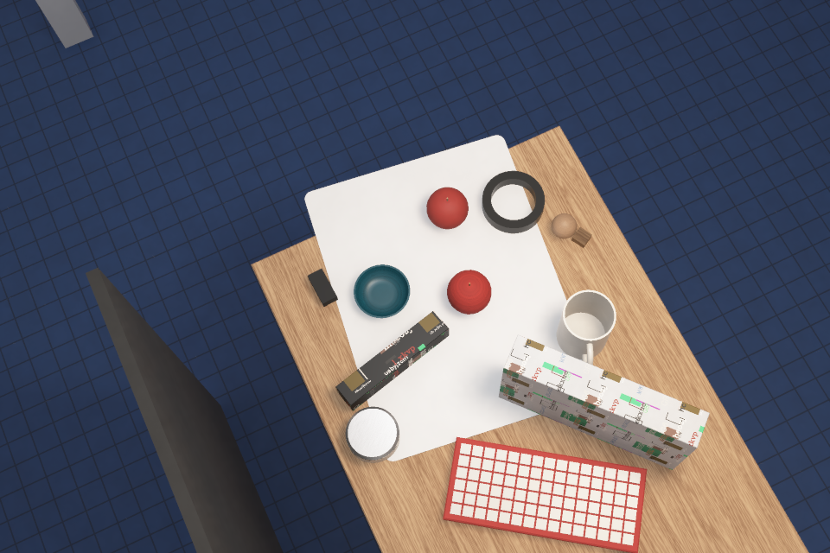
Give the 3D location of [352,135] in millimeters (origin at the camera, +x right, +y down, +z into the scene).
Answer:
(-156, -352, 2762)

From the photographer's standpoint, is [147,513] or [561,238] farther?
[147,513]

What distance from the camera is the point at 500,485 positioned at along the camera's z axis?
172.8 centimetres

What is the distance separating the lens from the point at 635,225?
2.658 meters

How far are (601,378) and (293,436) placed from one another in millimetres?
1085

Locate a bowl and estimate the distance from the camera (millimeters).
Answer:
(381, 291), 1850 millimeters

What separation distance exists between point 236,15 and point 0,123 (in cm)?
65.9

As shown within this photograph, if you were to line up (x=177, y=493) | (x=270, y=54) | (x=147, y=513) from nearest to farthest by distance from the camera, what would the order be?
(x=177, y=493) < (x=147, y=513) < (x=270, y=54)

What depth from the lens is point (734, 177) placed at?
2.691 metres

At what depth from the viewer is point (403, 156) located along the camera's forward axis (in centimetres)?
273.8

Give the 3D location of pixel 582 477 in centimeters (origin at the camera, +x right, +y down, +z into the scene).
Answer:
(26.0, 31.2, 172.5)

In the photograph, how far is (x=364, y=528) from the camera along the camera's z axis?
2.442m

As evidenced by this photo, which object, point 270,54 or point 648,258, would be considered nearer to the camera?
point 648,258

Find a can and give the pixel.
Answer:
(373, 435)

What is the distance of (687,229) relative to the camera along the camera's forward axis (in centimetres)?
265.1

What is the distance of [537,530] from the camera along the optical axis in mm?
1703

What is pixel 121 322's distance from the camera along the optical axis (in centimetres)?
164.4

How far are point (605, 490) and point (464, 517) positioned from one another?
22.2 cm

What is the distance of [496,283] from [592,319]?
169 millimetres
